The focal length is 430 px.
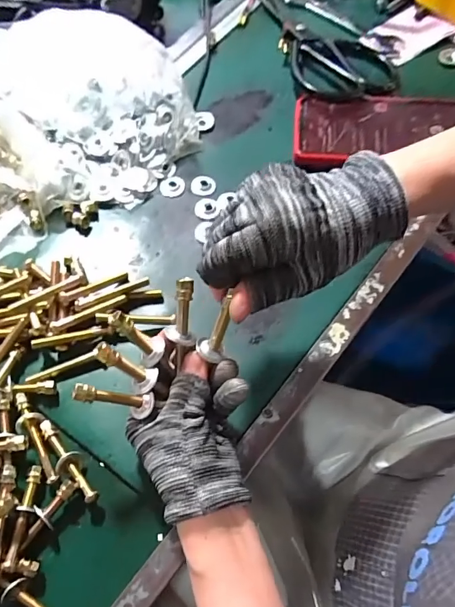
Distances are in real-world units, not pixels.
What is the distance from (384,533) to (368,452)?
0.394 ft

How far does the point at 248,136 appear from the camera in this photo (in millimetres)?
477

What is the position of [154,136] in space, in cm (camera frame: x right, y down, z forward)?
(-7.1, -13.7, 44.1)

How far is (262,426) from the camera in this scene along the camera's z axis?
1.016 feet

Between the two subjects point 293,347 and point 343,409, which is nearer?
point 293,347

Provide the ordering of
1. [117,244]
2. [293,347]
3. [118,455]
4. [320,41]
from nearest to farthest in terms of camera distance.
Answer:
1. [118,455]
2. [293,347]
3. [117,244]
4. [320,41]

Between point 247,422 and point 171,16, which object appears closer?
point 247,422

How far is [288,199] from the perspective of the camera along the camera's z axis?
247mm

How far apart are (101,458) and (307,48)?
1.488ft

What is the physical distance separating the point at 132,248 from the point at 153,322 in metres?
0.081

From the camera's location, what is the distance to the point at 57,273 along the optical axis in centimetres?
34.3

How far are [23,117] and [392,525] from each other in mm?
450

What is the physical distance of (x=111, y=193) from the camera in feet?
1.362

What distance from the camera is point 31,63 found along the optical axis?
445mm

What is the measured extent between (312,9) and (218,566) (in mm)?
579

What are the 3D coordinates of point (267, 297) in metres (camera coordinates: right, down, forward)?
(0.020, 0.003, 0.257)

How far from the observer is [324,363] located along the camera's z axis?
1.125 feet

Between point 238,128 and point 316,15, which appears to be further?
point 316,15

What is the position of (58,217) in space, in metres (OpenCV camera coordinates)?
(-0.153, -0.067, 0.401)

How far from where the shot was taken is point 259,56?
53.1 centimetres

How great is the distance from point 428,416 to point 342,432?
0.087m

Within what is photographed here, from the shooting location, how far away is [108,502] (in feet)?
0.883

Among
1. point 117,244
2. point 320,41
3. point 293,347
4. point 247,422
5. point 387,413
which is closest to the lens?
point 247,422
